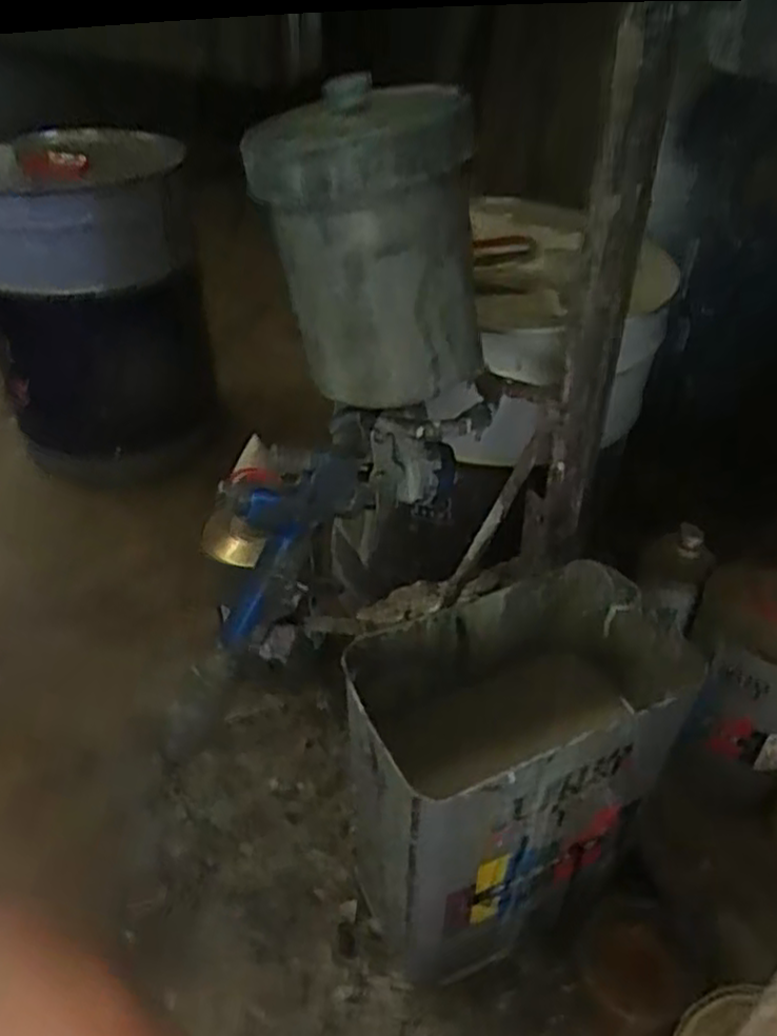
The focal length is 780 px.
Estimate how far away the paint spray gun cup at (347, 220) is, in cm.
36.5
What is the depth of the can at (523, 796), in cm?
46.2
